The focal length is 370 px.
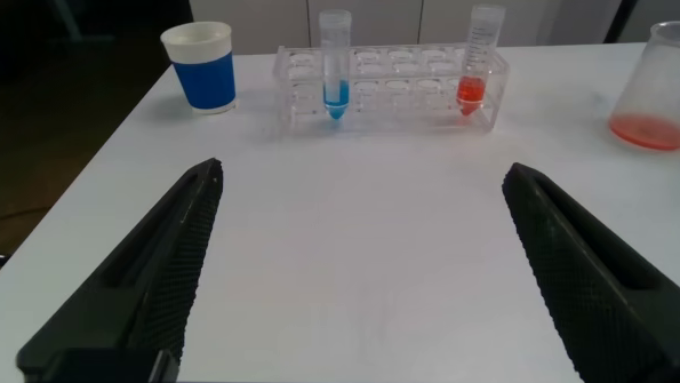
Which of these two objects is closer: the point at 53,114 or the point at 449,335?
the point at 449,335

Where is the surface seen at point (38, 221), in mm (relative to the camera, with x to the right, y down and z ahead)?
(-1169, 116, 1383)

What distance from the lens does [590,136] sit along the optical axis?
1.335ft

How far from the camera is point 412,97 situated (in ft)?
1.315

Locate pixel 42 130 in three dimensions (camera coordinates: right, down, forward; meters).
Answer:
(-1.559, -0.317, 1.867)

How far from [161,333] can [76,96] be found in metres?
2.651

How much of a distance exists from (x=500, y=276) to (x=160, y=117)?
0.414m

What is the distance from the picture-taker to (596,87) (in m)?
0.491

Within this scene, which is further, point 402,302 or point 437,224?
point 437,224

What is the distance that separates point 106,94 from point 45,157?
62.0 cm

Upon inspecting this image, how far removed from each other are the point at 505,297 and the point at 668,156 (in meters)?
0.270

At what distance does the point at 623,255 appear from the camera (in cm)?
8.1

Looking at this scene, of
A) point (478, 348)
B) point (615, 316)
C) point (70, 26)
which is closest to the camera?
point (615, 316)

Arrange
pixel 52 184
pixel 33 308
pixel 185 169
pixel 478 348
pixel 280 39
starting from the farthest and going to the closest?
pixel 52 184 → pixel 280 39 → pixel 185 169 → pixel 33 308 → pixel 478 348

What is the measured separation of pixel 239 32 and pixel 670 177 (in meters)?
1.179

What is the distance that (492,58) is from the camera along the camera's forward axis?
37.6 centimetres

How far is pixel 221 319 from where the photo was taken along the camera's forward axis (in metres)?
0.248

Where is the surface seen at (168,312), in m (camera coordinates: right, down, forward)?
(-0.037, 0.026, 0.078)

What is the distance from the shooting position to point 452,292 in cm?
26.2

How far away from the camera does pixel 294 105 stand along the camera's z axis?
16.31 inches

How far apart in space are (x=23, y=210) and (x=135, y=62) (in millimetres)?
1440

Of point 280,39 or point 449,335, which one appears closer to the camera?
point 449,335

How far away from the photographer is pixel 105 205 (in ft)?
1.091
